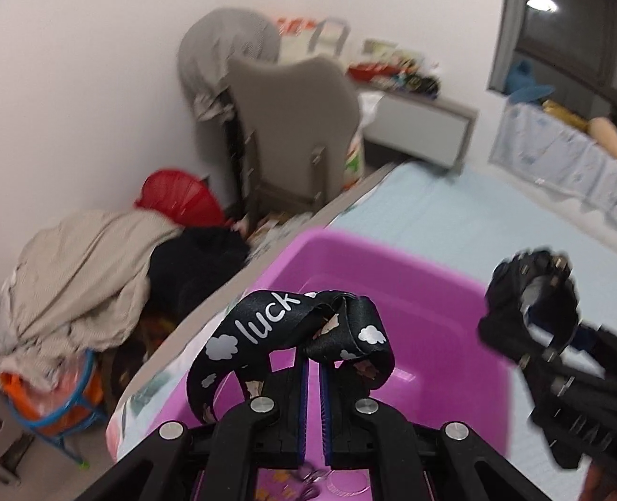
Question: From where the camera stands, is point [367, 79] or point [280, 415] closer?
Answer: Point [280, 415]

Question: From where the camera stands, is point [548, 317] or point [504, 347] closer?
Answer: Point [504, 347]

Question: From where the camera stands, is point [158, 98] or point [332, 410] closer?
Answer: Point [332, 410]

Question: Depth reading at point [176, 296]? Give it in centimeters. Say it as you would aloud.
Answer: Sixty-three centimetres

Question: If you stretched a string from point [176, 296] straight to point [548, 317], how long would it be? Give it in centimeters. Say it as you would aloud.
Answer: Sixty-eight centimetres

